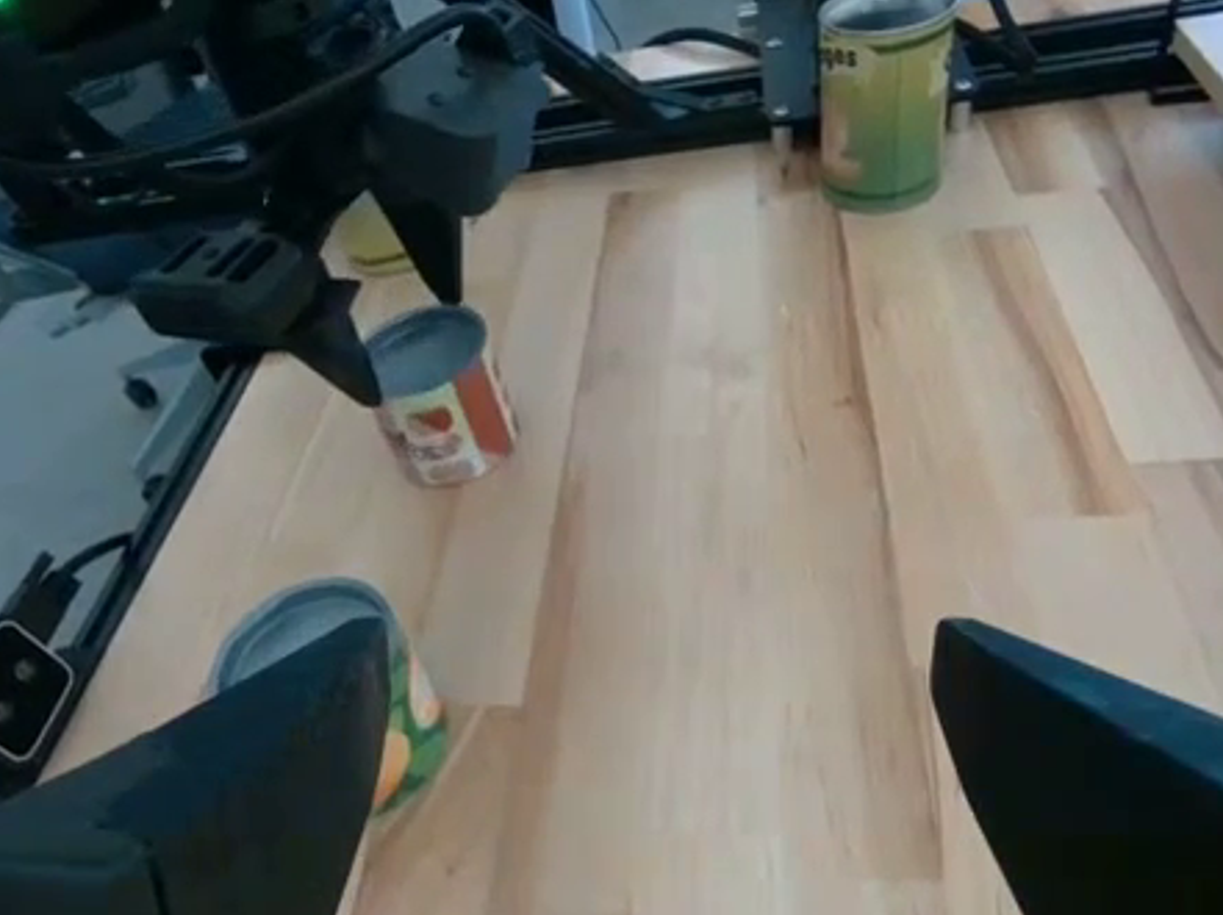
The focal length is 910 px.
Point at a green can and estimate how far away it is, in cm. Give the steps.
Pixel: (863, 120)
Edges: (822, 101), (947, 101)
Span in the image = 947 - 822 = 125 px
True span ≈ 6.3 cm
Distance from the camera = focal length · true span / span in the image = 910 · 6.3 / 125 = 45.9 cm
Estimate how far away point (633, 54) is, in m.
0.717
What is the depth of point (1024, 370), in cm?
40.2
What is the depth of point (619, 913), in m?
0.277
